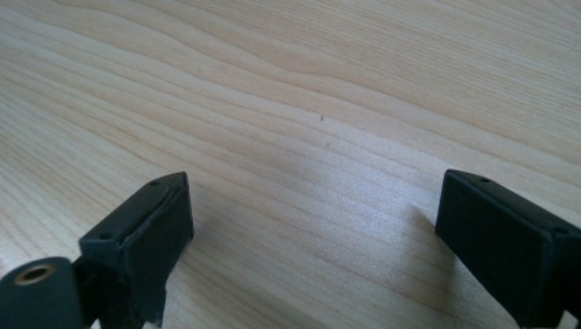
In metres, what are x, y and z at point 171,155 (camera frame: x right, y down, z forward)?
(-0.047, -0.003, 0.119)

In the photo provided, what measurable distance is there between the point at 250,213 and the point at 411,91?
0.295 feet

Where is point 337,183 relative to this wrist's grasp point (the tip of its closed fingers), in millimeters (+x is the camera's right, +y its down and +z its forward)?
(9, 1, 1)

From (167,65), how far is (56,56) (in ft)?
0.182

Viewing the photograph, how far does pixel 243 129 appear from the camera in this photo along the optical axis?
0.125m

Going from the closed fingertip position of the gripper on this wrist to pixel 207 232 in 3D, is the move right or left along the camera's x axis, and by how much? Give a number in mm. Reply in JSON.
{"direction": "left", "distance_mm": 38}

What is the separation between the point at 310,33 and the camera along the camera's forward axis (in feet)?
0.496

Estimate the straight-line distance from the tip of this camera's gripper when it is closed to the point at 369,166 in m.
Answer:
0.023

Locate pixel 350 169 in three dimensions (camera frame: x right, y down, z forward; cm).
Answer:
(2.3, 0.2, 11.6)

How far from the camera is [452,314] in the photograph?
93 mm

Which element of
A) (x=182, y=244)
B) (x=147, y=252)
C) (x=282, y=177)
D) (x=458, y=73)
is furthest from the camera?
(x=458, y=73)

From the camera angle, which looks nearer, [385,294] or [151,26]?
[385,294]

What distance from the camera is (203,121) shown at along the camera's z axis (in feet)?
0.416

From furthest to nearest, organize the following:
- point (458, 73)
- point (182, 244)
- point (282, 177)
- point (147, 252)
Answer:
1. point (458, 73)
2. point (282, 177)
3. point (182, 244)
4. point (147, 252)

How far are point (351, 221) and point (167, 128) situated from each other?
3.29 inches

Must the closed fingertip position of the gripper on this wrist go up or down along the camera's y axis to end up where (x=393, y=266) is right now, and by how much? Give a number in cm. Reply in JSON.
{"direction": "down", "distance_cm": 2.8}

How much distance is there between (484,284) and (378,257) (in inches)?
1.29

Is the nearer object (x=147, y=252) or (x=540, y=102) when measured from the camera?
(x=147, y=252)

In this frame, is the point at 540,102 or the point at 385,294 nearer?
the point at 385,294

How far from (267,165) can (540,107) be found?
0.122 meters

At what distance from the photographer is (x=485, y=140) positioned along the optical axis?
0.122 metres

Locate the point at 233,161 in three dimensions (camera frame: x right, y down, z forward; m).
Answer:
(-0.022, -0.001, 0.118)

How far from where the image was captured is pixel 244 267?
0.099 metres

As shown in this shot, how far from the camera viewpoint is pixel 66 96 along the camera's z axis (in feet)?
0.436

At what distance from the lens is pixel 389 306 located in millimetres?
94

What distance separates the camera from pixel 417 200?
11.0cm

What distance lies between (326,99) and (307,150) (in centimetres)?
2.8
